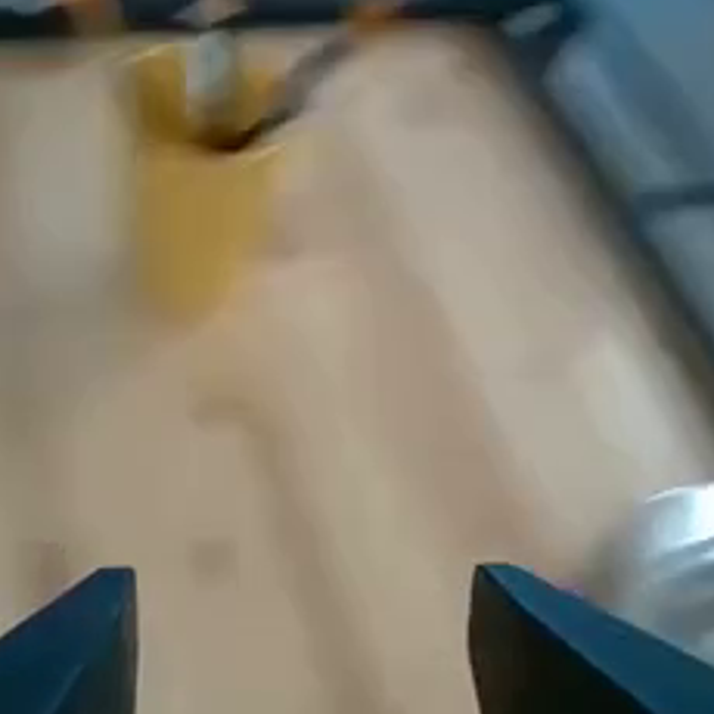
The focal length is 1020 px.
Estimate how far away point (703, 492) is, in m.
0.433
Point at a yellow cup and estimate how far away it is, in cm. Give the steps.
Location: (206, 190)
Opposite edges: (130, 183), (273, 178)
Size in the image = √((273 - 130)² + (183 - 178)²) = 143 px
True size ≈ 6.2 cm
Depth = focal length · true size / size in the image = 1020 · 6.2 / 143 = 44.2 cm
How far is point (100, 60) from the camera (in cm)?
61.0
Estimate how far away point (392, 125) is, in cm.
61.0
